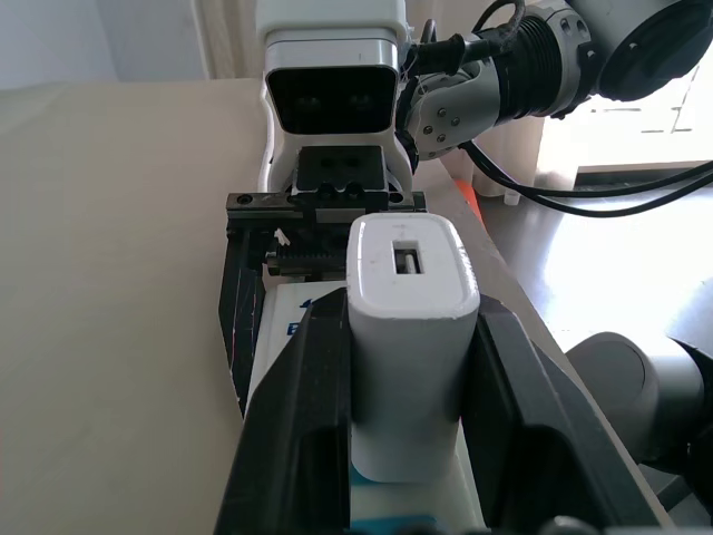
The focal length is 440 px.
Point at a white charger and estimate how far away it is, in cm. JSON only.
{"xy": [410, 357], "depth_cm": 7.5}
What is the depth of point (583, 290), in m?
1.303
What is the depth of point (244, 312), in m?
0.145
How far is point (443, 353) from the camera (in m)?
0.075
